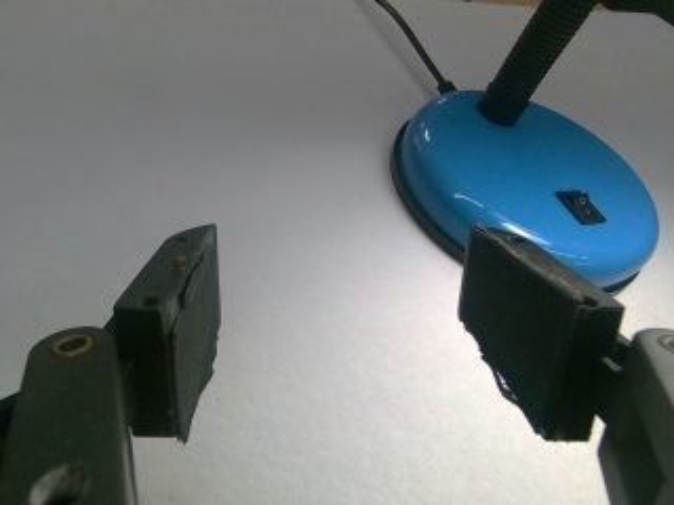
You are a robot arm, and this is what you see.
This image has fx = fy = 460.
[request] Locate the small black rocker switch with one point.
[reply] x=580, y=207
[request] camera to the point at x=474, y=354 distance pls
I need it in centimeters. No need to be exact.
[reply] 19
